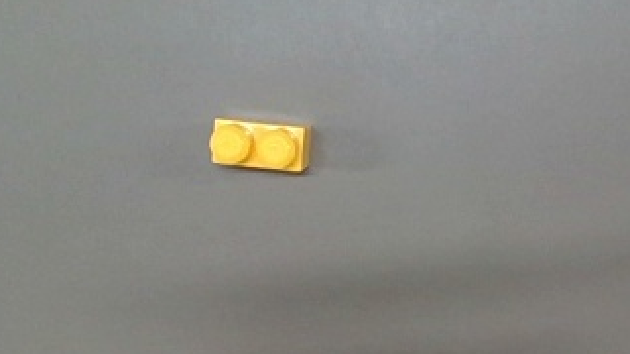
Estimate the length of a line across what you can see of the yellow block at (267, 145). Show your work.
True span ≈ 6.7 cm
Opposite edges: (212, 140), (309, 150)
Span in the image = √((309 - 212)² + (150 - 140)²) = 98 px
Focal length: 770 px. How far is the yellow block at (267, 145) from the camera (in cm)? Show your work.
Distance from the camera = focal length · true span / span in the image = 770 · 6.7 / 98 = 52.6 cm
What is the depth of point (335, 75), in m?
0.550
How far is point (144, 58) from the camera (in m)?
0.546
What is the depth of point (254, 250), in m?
0.573
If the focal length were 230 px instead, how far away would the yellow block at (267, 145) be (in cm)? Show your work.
Distance from the camera = focal length · true span / span in the image = 230 · 6.7 / 98 = 15.7 cm
